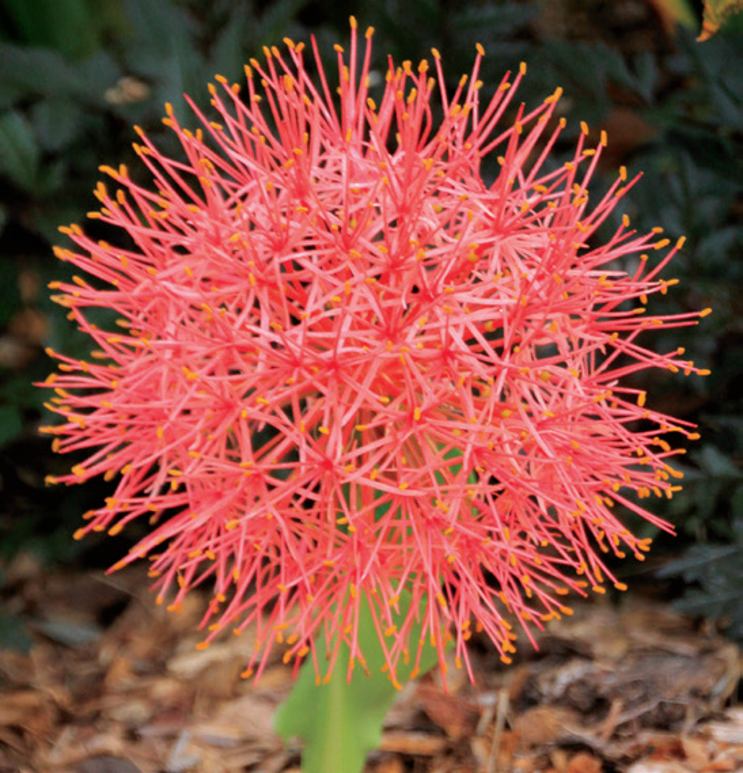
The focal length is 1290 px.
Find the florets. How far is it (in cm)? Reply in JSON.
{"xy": [368, 362], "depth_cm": 32.5}
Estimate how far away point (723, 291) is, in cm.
45.0
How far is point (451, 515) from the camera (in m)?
0.320
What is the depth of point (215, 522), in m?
0.334
